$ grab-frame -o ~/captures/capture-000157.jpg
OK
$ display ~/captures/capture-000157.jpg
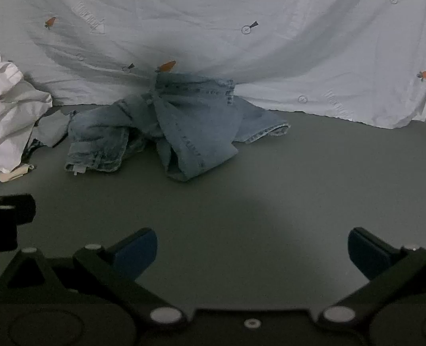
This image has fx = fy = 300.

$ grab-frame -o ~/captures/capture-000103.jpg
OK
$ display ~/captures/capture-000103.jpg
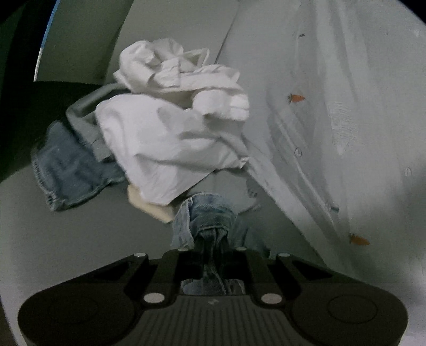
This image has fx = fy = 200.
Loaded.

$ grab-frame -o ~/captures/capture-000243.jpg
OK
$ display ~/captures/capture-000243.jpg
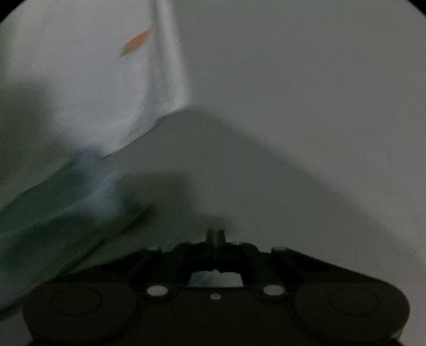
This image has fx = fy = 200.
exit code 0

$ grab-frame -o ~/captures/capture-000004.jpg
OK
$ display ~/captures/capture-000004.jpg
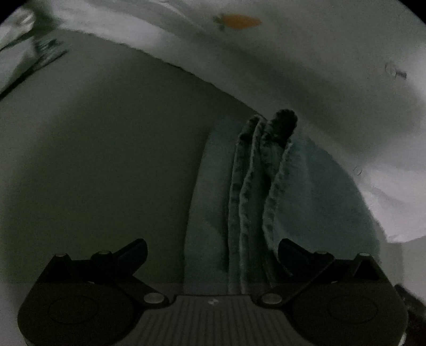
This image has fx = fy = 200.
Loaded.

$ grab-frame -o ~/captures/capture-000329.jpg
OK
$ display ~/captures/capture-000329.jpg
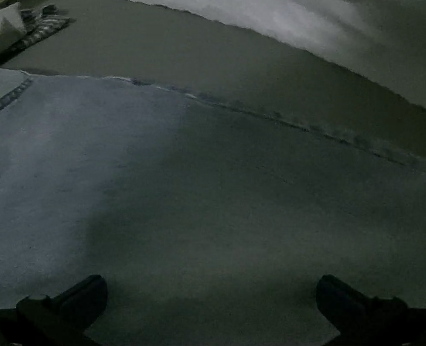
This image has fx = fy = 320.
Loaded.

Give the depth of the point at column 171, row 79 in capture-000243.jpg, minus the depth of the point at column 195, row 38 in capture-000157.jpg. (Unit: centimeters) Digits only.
-33.0
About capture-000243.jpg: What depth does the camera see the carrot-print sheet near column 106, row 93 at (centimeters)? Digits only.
33.5
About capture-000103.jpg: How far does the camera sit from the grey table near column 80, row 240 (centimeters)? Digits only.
24.7
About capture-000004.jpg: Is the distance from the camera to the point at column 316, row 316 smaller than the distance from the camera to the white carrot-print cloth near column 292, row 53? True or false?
true
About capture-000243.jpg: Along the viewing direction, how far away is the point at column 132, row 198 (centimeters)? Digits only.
30.9
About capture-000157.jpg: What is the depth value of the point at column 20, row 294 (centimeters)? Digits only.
6.0
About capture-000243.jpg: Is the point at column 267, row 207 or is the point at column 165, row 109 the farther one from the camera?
point at column 165, row 109
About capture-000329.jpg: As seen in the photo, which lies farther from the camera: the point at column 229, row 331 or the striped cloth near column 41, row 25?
striped cloth near column 41, row 25
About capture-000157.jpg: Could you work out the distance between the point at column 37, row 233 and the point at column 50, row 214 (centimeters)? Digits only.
5.2
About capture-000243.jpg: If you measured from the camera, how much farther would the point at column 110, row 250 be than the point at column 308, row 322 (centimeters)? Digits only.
20.1
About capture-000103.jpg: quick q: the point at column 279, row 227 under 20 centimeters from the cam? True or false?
false
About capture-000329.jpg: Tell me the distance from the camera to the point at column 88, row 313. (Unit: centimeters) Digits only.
10.7
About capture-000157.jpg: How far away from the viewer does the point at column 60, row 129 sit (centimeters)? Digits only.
73.6
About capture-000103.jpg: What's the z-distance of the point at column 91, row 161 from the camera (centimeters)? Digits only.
31.0
